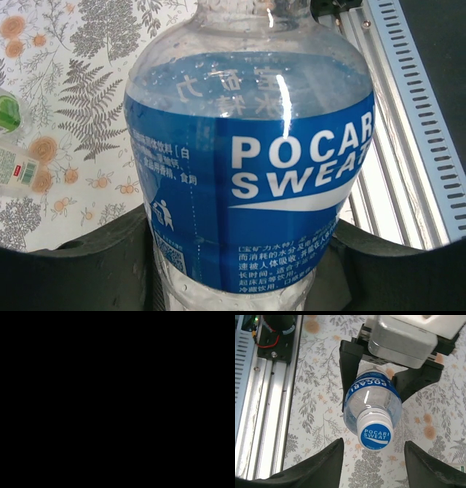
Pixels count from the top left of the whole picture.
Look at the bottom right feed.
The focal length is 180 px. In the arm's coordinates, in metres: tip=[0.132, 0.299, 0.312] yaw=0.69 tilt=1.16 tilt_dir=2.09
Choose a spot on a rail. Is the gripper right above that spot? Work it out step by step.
Rail: at (255, 417)
Where the gripper would land: (373, 444)
Error right in the picture ≈ -0.162 m
Error up in the picture ≈ 0.087 m
Picture right, in the arm's axes = (cos(yaw), sin(yaw)) = (cos(0.69), sin(0.69)) = (0.771, 0.637)
Picture up, in the arm's axes = (-sin(yaw), cos(yaw)) = (-0.637, 0.771)
Move = error right × picture right + error up × picture up = -0.162 × (0.771, 0.637) + 0.087 × (-0.637, 0.771) = (-0.180, -0.036) m
Target = tip + move = (0.132, 0.299) + (-0.180, -0.036) = (-0.048, 0.263) m
Distance to move = √((-0.180)² + (-0.036)²) = 0.184 m
Lined up (within 0.02 m)? 0.184 ≥ 0.02, so no
